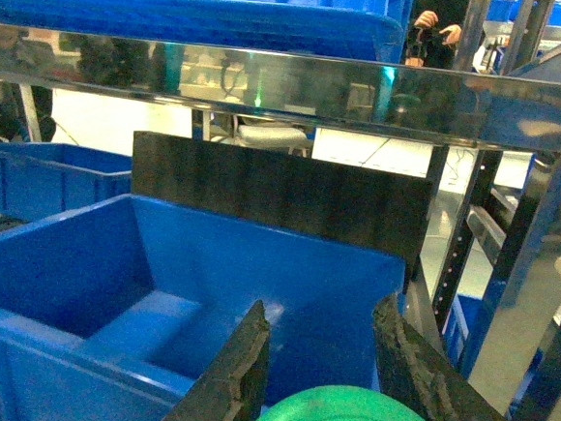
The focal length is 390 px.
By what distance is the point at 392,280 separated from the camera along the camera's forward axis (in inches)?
20.83

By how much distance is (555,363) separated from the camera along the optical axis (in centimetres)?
32.8

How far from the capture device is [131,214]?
65.9 cm

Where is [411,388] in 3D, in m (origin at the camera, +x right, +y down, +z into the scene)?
(0.024, 0.033, 0.071)

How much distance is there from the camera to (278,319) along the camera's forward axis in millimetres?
616

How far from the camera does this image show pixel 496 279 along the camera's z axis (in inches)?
10.85

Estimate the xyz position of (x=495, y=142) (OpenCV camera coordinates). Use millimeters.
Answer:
(128, -40, 231)

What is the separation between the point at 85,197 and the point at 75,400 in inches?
27.20

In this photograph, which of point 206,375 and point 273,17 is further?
point 273,17

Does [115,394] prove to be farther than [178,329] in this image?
No

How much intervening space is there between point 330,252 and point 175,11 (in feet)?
1.242

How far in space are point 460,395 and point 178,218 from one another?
23.72 inches

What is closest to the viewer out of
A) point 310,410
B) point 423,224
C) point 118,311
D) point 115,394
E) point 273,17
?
point 310,410

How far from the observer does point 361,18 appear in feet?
0.769

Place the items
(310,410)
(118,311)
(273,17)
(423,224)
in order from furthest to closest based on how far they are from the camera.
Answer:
(118,311) > (423,224) > (273,17) > (310,410)

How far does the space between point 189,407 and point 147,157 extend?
0.638 metres

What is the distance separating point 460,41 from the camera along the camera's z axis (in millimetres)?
844

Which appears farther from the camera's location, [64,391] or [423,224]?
[423,224]

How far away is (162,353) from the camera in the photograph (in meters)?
0.539

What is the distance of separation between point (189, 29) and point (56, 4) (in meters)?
0.106

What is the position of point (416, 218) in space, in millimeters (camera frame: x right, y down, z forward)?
(187, 11, 533)

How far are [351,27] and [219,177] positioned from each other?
0.401 meters

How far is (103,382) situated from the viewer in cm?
29.1
